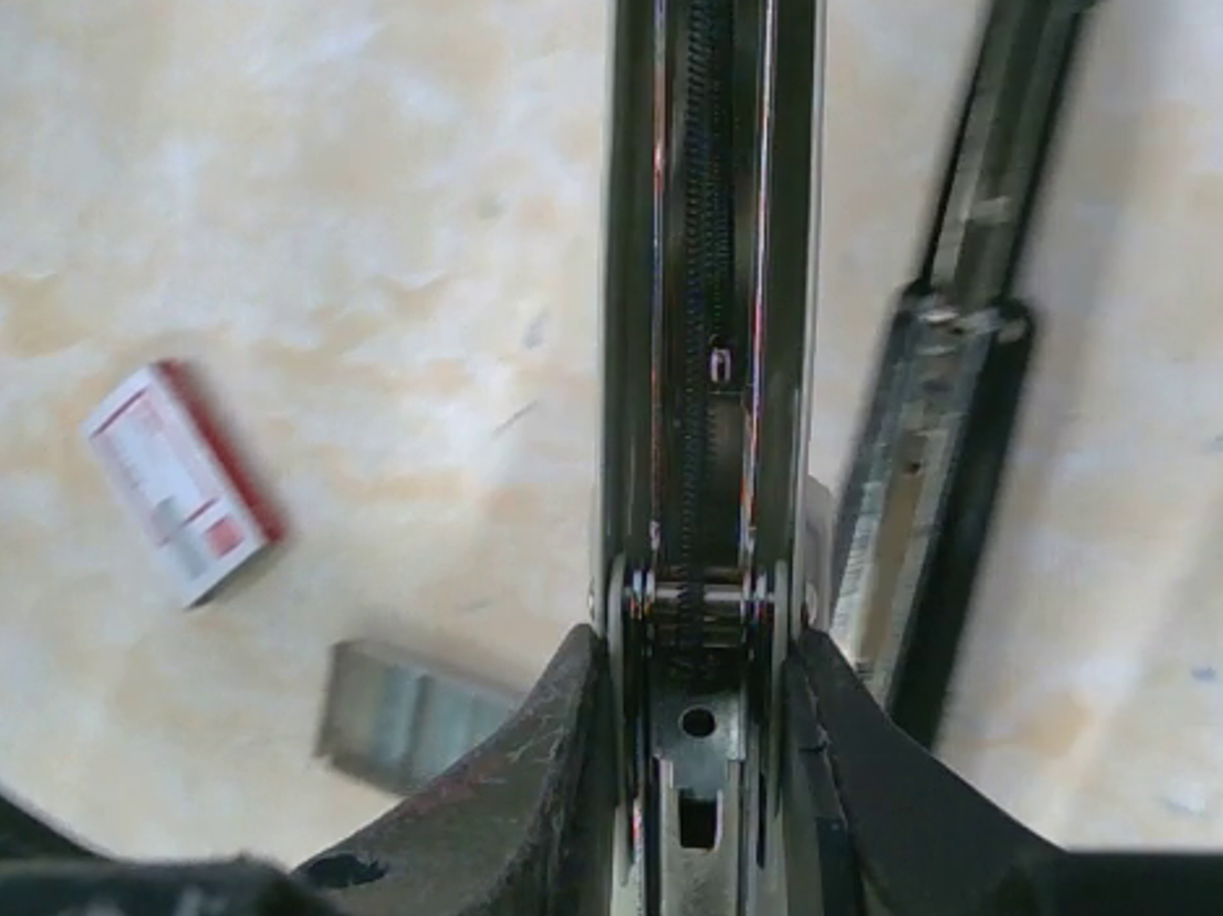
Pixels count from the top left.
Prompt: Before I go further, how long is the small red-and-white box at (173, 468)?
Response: 6.9 centimetres.

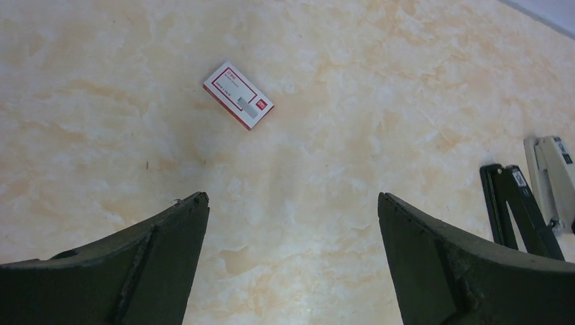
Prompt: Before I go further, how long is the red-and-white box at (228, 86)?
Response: 6.9 centimetres.

